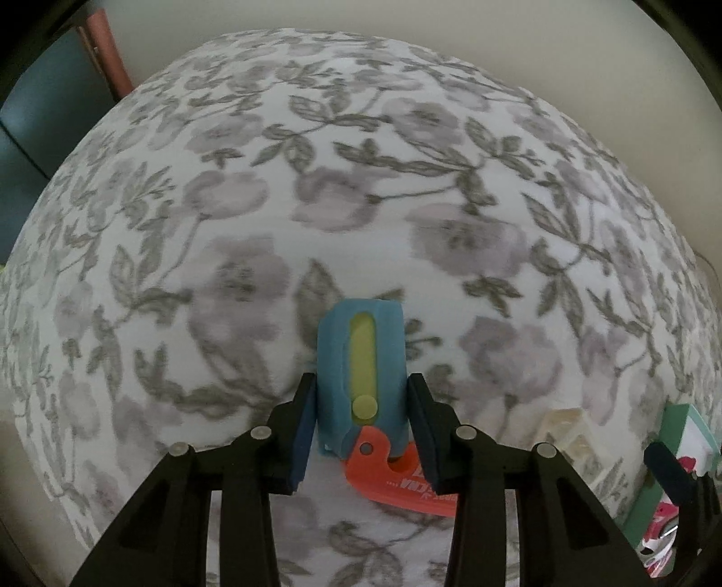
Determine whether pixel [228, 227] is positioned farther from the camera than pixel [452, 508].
Yes.
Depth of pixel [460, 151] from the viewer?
Close to 6.7 inches.
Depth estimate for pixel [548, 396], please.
Estimated at 4.9 inches.
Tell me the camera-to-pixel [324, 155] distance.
6.5 inches or so.
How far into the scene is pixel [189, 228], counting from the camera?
5.8 inches from the camera.
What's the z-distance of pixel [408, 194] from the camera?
Depth: 6.2 inches.
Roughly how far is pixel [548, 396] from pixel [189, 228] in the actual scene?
My estimate is 9.4 inches.
